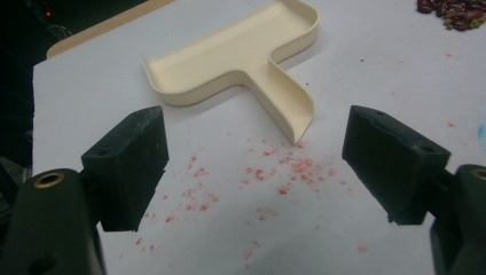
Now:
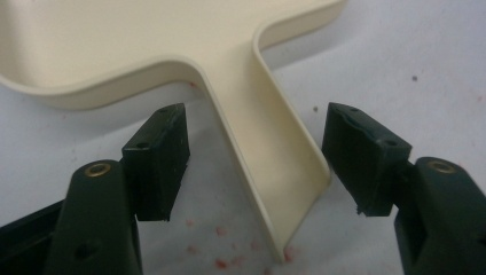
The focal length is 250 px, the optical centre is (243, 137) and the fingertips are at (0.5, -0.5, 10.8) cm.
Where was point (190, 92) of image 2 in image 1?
[241, 90]
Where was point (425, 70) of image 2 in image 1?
[368, 55]
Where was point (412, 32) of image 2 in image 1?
[357, 40]
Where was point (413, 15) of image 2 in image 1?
[357, 33]
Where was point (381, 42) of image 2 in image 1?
[340, 48]
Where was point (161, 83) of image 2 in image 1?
[226, 87]
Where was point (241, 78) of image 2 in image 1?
[266, 76]
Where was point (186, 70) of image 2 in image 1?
[240, 76]
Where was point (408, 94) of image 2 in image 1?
[359, 68]
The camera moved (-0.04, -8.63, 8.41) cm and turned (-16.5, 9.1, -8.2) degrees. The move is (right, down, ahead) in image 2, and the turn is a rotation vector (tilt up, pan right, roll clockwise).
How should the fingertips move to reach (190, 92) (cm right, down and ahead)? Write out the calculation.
Same point in image 1: (241, 90)
Lens distortion: small
Without the rotation = (241, 90) rotated by (16.5, -9.1, 8.2) degrees = (212, 5)
Disparity in y = 5 - 92 = -87 px
Pixels from centre = 5 - 137 = -132 px
Depth = (focal length * move down - pixels from centre * move ahead) / disparity = (250 * (-8.63) - (-132) * 8.41) / (-87) = (-2157.5 - (-1110.12)) / (-87) = -1047.38 / (-87) = 12.0 cm
Right of the camera = (x - centre x) * depth / focal length = (190 - 243) * 12.0 / 250 = -2.5 cm
Down from the camera = (y - centre y) * depth / focal length = (92 - 137) * 12.0 / 250 = -2.2 cm
From the fingertips = (right, down, depth) - fingertips = (-2.5, -2.2, 12.0) - (0.5, -0.5, 10.8) = (-3.0, -1.7, 1.2) cm
Between the fingers? no
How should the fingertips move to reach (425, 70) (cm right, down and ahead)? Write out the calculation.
Same point in image 1: (368, 55)
Lens distortion: small
Without the rotation = (368, 55) rotated by (16.5, -9.1, 8.2) degrees = (351, -7)
Disparity in y = -7 - 70 = -77 px
Pixels from centre = -7 - 137 = -144 px
Depth = (focal length * move down - pixels from centre * move ahead) / disparity = (250 * (-8.63) - (-144) * 8.41) / (-77) = (-2157.5 - (-1211.04)) / (-77) = -946.46 / (-77) = 12.3 cm
Right of the camera ~ 9.1 cm
Down from the camera ~ -3.4 cm
From the fingertips = (right, down, depth) - fingertips = (9.1, -3.4, 12.3) - (0.5, -0.5, 10.8) = (8.6, -2.9, 1.5) cm
Between the fingers? no
